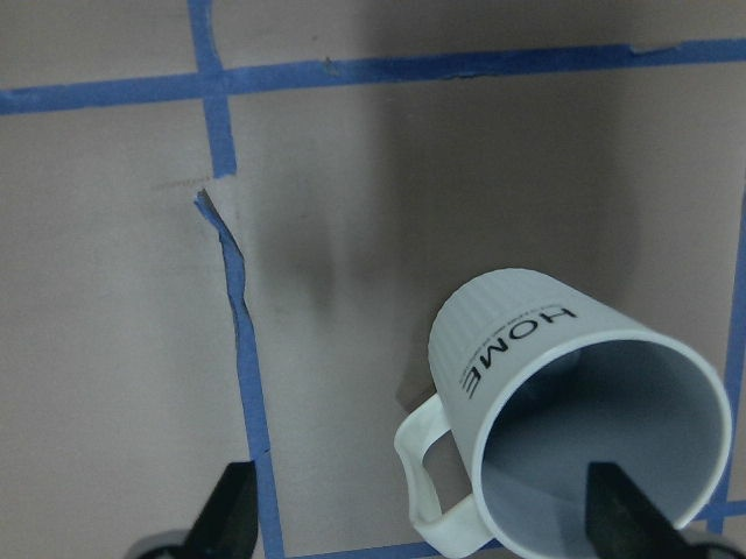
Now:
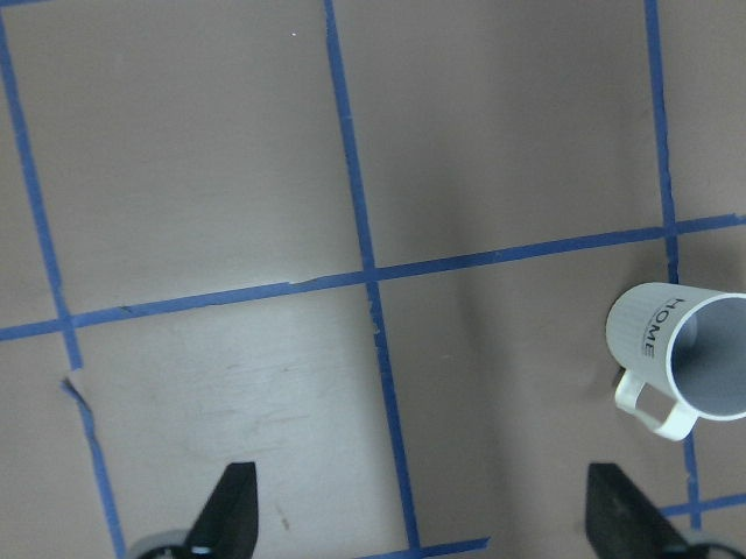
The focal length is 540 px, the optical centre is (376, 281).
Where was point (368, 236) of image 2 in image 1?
out of view
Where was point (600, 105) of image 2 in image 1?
out of view
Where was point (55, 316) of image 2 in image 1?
[193, 68]
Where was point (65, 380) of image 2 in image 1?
[203, 194]
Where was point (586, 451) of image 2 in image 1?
out of view
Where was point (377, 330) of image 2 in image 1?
out of view
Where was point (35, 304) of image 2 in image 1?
[154, 39]
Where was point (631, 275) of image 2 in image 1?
out of view
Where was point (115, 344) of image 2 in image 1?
[303, 133]
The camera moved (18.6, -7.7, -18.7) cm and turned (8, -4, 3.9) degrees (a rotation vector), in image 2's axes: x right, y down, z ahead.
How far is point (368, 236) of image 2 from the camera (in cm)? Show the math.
Match in image 1: out of view, so can't triangulate
Estimated depth ≈ 42.0 cm
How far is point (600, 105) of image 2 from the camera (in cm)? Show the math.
Match in image 1: out of view, so can't triangulate
Estimated depth ≈ 41.4 cm
